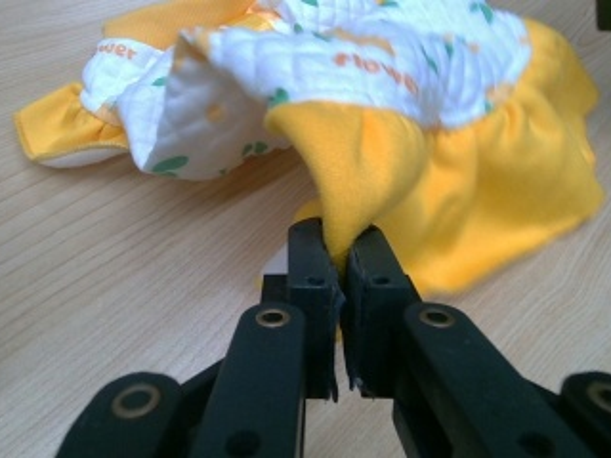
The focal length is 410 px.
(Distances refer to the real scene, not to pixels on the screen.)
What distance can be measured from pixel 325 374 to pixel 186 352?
0.290ft

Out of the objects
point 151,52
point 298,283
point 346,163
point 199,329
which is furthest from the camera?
point 151,52

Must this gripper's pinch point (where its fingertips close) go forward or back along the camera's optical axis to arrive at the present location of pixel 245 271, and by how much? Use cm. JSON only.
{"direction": "forward", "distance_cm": 5.8}

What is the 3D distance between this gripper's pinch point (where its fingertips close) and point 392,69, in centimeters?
7.4

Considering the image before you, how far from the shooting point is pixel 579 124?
23.4 centimetres

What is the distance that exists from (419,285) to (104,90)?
0.543 feet

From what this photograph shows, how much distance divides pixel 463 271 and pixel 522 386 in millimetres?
125

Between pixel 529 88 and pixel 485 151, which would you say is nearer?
pixel 485 151

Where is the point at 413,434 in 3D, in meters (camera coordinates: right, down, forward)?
(0.018, 0.034, 0.070)

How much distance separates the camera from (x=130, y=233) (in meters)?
0.172

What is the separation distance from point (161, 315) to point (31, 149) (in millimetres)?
99

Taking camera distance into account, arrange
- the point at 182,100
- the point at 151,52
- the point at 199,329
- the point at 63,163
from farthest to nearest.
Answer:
the point at 151,52
the point at 63,163
the point at 199,329
the point at 182,100

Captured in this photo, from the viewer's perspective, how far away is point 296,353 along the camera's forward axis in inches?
2.50

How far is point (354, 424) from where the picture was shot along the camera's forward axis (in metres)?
0.147

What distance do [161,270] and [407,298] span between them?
117 mm

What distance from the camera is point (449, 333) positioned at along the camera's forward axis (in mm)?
69

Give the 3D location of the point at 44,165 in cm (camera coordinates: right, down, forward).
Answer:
(-11.8, -2.9, 18.1)

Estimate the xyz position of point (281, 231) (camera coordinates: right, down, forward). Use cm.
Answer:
(-1.1, 0.1, 18.4)

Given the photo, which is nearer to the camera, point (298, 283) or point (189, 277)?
point (298, 283)

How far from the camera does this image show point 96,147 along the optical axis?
0.179 meters

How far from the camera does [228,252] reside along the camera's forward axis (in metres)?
0.175

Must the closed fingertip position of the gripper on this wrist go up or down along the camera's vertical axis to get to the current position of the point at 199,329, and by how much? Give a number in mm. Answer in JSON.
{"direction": "down", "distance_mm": 32}

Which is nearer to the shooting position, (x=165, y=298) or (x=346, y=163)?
(x=346, y=163)

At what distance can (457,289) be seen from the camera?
0.572 ft

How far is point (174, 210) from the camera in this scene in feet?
0.594

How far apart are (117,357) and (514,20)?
24.9 centimetres

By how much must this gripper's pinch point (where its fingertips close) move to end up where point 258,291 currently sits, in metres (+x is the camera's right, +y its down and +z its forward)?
(-0.025, 0.019, 0.055)
